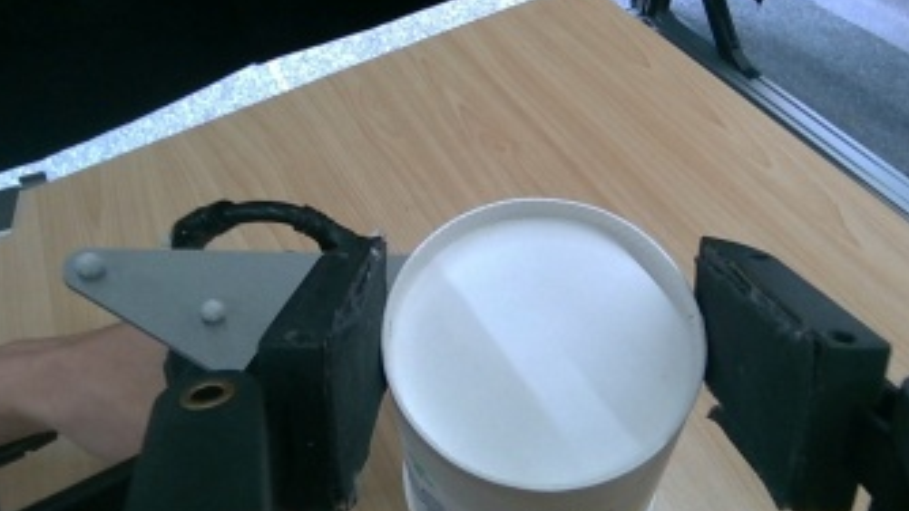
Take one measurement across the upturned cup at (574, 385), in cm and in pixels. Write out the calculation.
Real size ~ 4.5 cm
Endpoints: (390, 385), (700, 385)
Apparent size = 700 - 390 = 310 px
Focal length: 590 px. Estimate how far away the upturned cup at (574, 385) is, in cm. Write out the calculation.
Depth = focal length * real size / apparent size = 590 * 4.5 / 310 = 8.6 cm
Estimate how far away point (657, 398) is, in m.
0.085
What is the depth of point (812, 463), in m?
0.073
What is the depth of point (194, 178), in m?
0.466
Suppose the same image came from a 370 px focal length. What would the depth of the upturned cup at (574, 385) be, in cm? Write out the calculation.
Depth = focal length * real size / apparent size = 370 * 4.5 / 310 = 5.4 cm
